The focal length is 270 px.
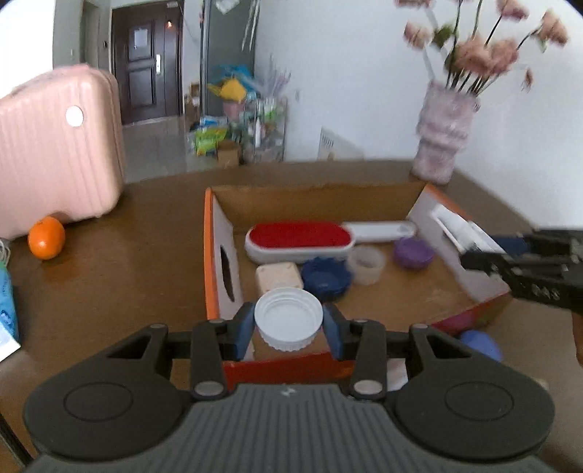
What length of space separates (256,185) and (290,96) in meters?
1.63

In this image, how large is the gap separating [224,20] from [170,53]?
1860 mm

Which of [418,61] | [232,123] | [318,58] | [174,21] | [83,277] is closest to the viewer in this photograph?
[83,277]

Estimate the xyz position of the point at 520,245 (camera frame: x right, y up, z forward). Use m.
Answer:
(0.210, -0.002, 0.182)

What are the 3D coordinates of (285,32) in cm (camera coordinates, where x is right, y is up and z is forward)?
(-3.7, 163.2, 165.3)

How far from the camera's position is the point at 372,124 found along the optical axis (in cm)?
110.6

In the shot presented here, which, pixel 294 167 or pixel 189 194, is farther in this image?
pixel 294 167

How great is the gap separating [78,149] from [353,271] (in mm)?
401

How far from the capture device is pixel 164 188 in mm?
445

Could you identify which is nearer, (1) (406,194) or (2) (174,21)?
(1) (406,194)

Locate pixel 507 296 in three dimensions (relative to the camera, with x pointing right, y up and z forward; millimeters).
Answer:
(231, -58, 218)

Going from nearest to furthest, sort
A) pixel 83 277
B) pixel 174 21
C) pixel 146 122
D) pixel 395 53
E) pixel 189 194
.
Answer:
pixel 83 277, pixel 189 194, pixel 395 53, pixel 174 21, pixel 146 122

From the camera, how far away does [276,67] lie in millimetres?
1935

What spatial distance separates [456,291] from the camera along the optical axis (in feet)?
0.98

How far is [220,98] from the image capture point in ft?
7.99

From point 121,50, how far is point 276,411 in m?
4.84

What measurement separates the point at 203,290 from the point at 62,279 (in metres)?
0.20

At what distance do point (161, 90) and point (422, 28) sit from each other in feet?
14.39

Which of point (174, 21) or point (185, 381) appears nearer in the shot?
point (185, 381)

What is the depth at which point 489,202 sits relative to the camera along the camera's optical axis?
1.807 feet

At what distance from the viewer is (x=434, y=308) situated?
0.28 metres

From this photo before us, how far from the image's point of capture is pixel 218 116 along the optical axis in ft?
8.64

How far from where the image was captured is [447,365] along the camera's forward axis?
0.06 m
